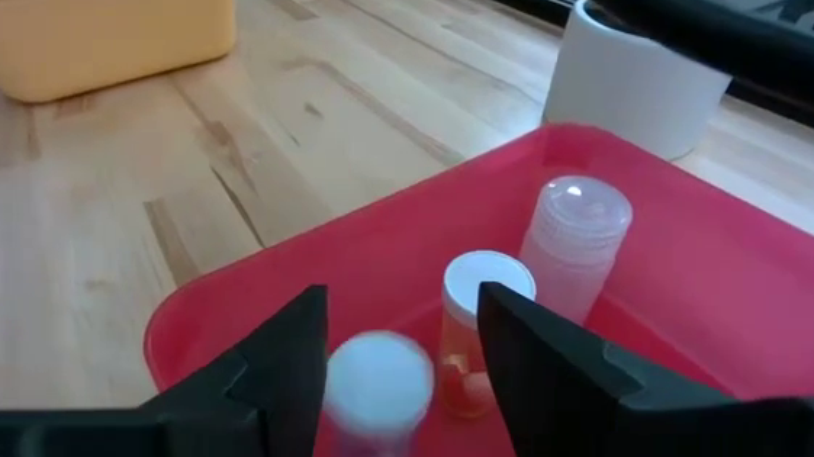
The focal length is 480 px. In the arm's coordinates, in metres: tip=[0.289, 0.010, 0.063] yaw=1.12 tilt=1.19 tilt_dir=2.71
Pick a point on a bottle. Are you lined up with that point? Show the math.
Bottle: pixel (375, 390)
Spot straight below the gripper: (413, 346)
Gap right in the image ≈ -0.010 m
Gap up in the image ≈ -0.012 m
Image right, in the arm's axes = (cos(yaw), sin(yaw)) = (cos(1.12), sin(1.12)) = (0.436, 0.900)
Image up, in the arm's axes = (-sin(yaw), cos(yaw)) = (-0.900, 0.436)
Move = gap right × image right + gap up × image up = -0.010 × (0.436, 0.900) + (-0.012) × (-0.900, 0.436) = (0.006, -0.014) m
New position = tip + move = (0.289, 0.010) + (0.006, -0.014) = (0.295, -0.004) m
Distance to move = √(0.006² + (-0.014)²) = 0.015 m
Lined up (within 0.02 m)? 0.015 < 0.02, so yes
